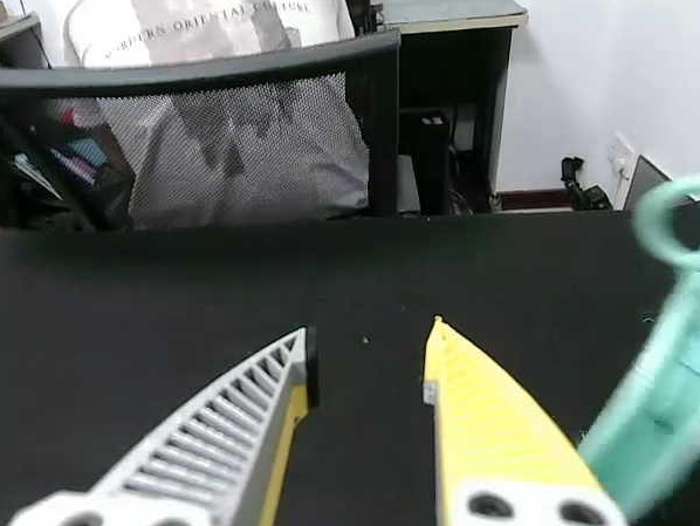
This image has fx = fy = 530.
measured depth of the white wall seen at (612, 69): 1790 millimetres.
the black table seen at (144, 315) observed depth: 478 millimetres.
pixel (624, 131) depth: 1773 millimetres.
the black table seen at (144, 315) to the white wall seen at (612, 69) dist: 1827 millimetres.
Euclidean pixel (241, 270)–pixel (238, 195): 222 millimetres.
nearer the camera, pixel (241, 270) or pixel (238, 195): Pixel (241, 270).
